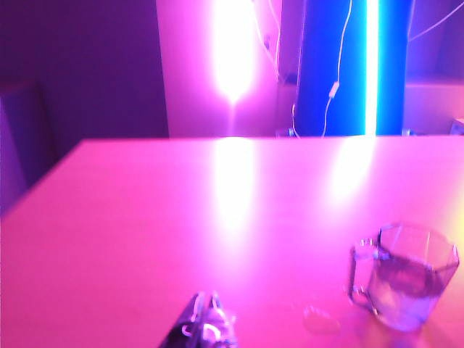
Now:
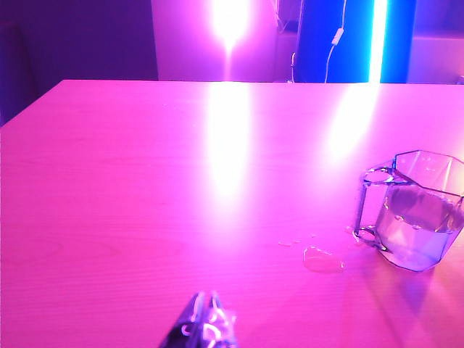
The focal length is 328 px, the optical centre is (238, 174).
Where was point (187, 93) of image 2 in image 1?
[196, 152]
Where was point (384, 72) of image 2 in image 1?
[379, 122]
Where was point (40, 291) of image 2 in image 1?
out of view
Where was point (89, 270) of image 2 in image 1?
[112, 335]
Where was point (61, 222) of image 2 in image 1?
[87, 288]
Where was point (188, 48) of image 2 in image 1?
[195, 102]
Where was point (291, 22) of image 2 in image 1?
[291, 75]
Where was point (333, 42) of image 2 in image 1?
[330, 95]
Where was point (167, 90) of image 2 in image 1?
[177, 149]
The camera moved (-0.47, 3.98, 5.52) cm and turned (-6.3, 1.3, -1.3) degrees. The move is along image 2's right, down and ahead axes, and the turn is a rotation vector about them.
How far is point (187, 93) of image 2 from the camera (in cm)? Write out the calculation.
Same point in image 1: (196, 152)
Lens distortion: small
Corrected for the turn = (196, 152) rotated by (6.3, -1.3, 1.3) degrees = (189, 114)
Shift in y = 114 - 93 = 21 px
Pixels from centre = 114 - 174 = -60 px
Depth = (focal length * move down - pixels from centre * move ahead) / shift = (328 * 3.98 - (-60) * 5.52) / 21 = (1305.44 - (-331.2)) / 21 = 1636.64 / 21 = 77.9 cm
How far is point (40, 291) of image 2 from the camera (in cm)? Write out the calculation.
Same point in image 1: out of view, so can't triangulate
Depth ≈ 30.3 cm
